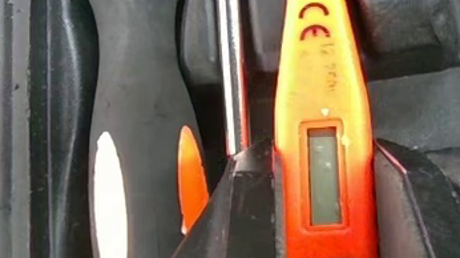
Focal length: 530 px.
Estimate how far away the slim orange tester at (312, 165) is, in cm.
9.0
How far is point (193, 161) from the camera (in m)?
0.100
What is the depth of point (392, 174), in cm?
8.2
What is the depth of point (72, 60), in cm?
10.4
